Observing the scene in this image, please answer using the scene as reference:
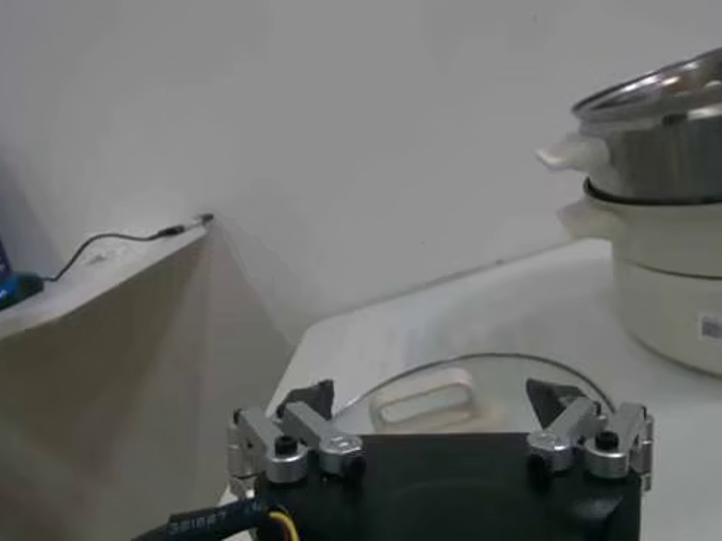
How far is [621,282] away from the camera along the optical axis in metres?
0.405

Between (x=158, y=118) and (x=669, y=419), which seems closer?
(x=669, y=419)

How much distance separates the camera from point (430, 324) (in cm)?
63.3

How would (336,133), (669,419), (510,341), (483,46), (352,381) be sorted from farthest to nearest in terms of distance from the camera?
(336,133) > (483,46) > (352,381) > (510,341) > (669,419)

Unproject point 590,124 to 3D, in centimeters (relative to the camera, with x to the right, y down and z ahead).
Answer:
(17.7, -11.3, 35.8)

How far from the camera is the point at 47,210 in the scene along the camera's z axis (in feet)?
2.717

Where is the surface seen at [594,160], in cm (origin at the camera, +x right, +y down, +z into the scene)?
(18.3, -8.5, 36.1)

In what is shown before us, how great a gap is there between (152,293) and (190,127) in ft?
0.942

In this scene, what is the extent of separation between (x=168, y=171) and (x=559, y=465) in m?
0.755

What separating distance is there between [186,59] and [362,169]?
29.5 cm

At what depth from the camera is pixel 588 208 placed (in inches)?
15.45

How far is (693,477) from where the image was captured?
0.279 meters

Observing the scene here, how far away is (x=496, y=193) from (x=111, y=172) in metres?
0.597

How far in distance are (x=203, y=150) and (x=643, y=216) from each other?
62.8 centimetres

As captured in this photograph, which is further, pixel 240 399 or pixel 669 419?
pixel 240 399

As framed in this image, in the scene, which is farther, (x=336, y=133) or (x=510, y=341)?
(x=336, y=133)

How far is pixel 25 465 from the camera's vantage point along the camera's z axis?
1.008m

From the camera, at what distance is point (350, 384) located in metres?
0.558

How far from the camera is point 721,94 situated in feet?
0.856

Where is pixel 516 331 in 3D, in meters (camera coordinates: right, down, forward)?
(0.177, 0.069, 0.531)

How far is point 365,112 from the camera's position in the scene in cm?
70.1

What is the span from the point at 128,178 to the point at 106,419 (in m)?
0.465

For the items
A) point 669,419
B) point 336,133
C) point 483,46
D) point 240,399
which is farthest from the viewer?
point 240,399
